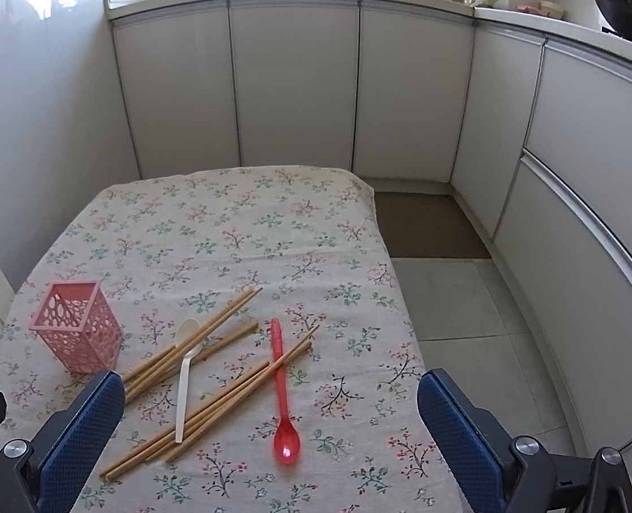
Input: Pixel column 293, row 202 — depth?
(a) 177 mm (b) 674 mm (c) 91 mm (d) 345 mm
Output: b
Input: Give the depth of pixel column 185, row 384 relative to the camera.
(a) 354 mm (b) 684 mm
Output: a
Input: Pixel column 191, row 1 vs pixel column 61, row 289: is the first one nearer the camera?
(a) Yes (b) No
Output: b
Input: Pixel column 335, row 418 or pixel column 393, row 25, farther from camera?
(a) pixel column 393, row 25 (b) pixel column 335, row 418
Output: a
Input: What is the depth value of pixel column 291, row 408?
(a) 167 mm (b) 765 mm (c) 1637 mm (d) 357 mm
Output: d
Input: How far is it from pixel column 293, row 202 over to pixel column 291, row 408?
(a) 595 mm (b) 419 mm
Output: b
